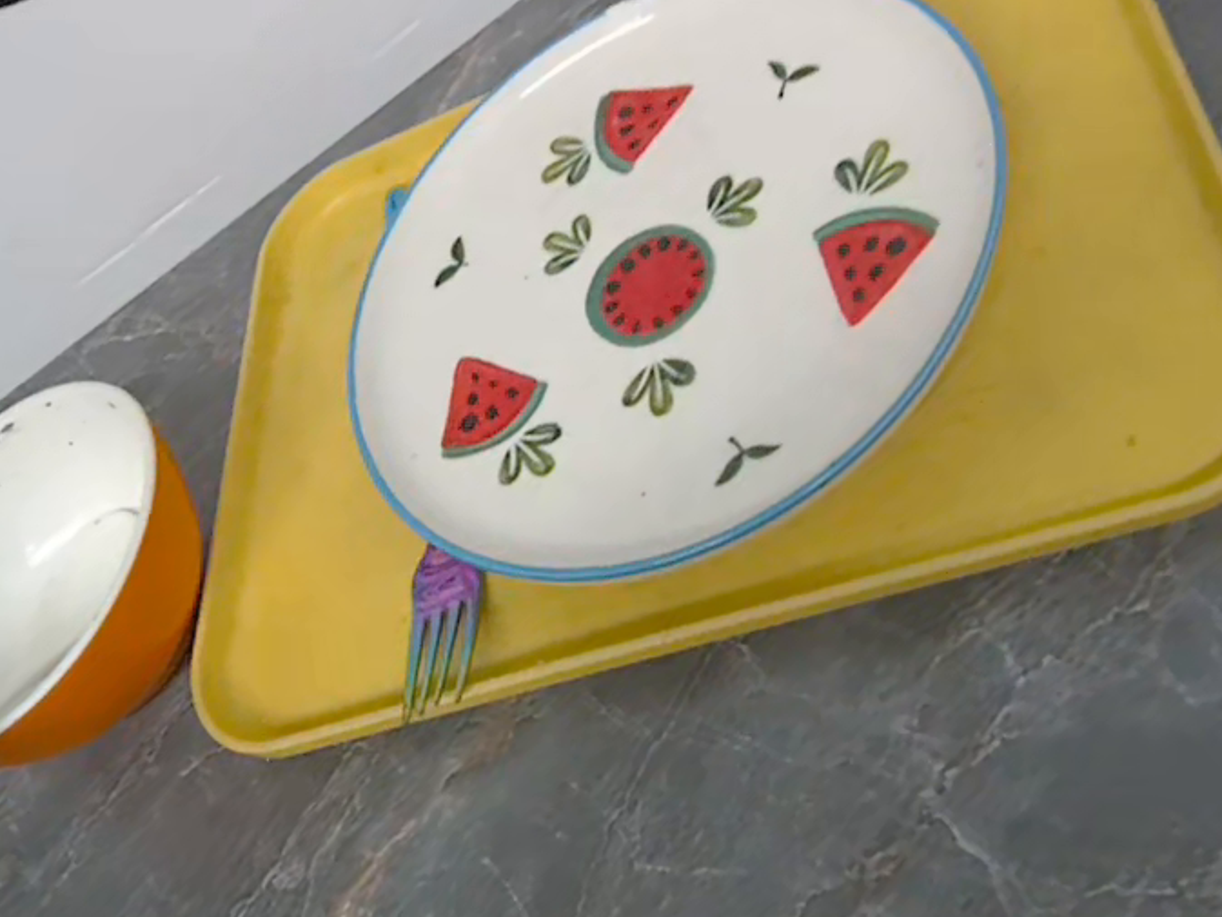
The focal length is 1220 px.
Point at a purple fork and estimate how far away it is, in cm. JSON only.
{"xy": [442, 625], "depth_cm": 34.2}
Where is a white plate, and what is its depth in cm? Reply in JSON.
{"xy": [678, 266], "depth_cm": 36.2}
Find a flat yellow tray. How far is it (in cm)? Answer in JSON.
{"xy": [1141, 298], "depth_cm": 29.8}
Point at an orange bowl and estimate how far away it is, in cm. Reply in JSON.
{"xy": [28, 580], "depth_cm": 41.0}
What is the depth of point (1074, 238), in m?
0.315
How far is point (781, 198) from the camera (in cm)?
35.7
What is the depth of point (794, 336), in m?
0.331
